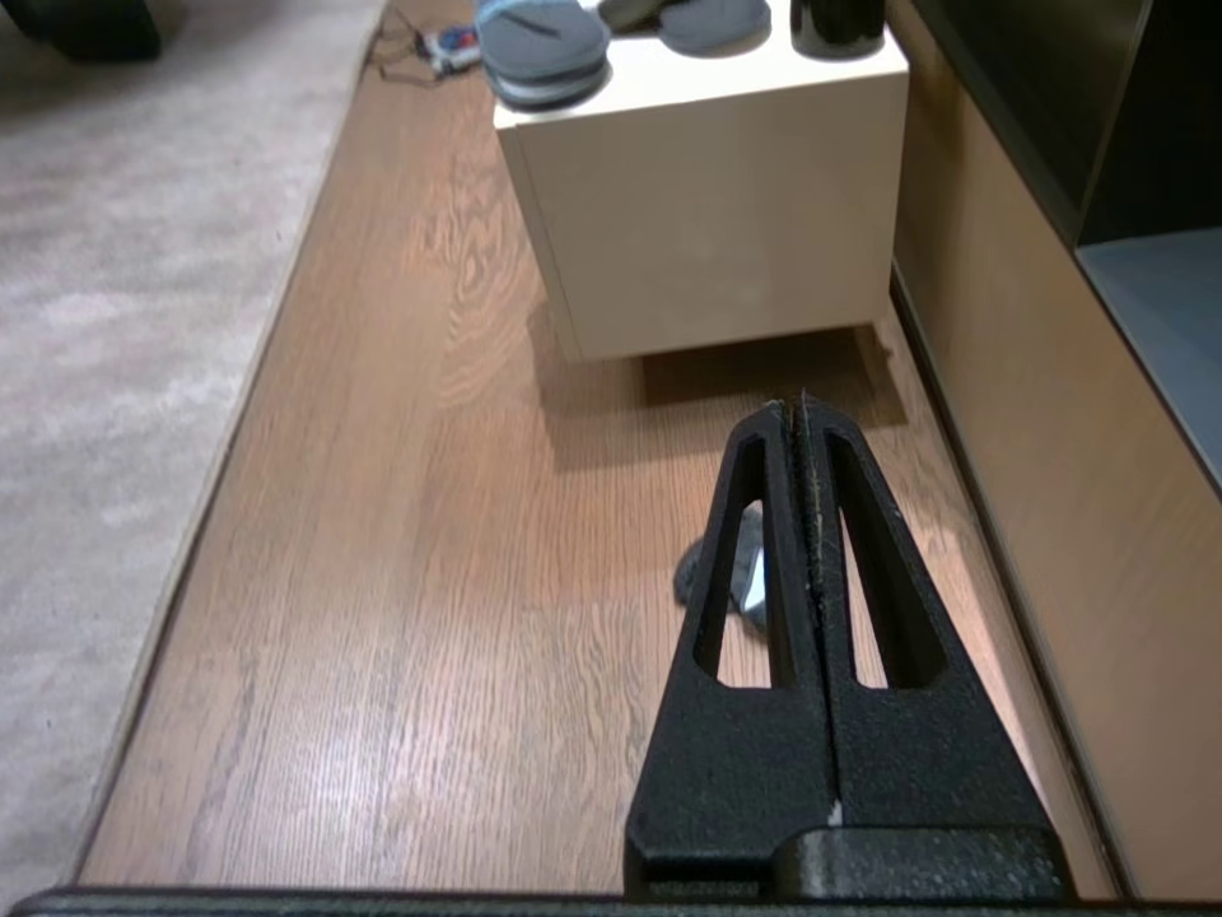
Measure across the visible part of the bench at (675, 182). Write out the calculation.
Actual size: about 37.0 cm
Edge pixels: (519, 204), (902, 151)
Size in pixels = sqrt((902 - 519)^2 + (204 - 151)^2) = 387 px
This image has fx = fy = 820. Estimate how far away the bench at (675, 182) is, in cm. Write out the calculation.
Depth = focal length * actual size / size in pixels = 820 * 37.0 / 387 = 78.4 cm
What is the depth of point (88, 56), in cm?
178.1
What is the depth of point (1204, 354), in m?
0.523
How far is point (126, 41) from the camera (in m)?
1.756
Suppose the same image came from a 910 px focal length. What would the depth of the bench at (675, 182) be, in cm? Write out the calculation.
Depth = focal length * actual size / size in pixels = 910 * 37.0 / 387 = 87.0 cm
